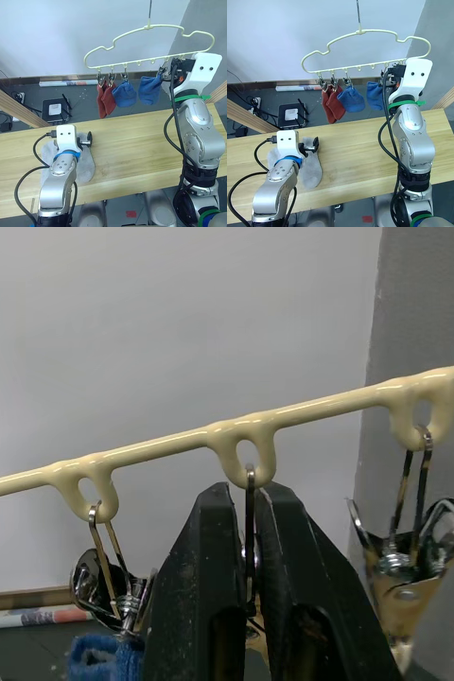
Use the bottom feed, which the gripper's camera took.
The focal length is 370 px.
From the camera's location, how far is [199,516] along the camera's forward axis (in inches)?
3.15

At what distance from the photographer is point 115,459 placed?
4.28 inches

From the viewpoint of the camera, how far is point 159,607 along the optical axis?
64mm

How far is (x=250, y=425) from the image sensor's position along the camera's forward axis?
0.340 feet

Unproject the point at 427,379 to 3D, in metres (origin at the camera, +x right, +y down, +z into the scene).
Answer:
(0.057, -0.021, 0.106)

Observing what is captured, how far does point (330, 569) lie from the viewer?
0.069 meters

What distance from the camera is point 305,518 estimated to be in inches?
3.15

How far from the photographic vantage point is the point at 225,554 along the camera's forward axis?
0.232ft

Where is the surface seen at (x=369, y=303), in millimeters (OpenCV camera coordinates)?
(296, -311, 771)

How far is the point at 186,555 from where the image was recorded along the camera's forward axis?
0.071 meters

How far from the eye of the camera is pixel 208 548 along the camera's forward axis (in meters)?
0.071
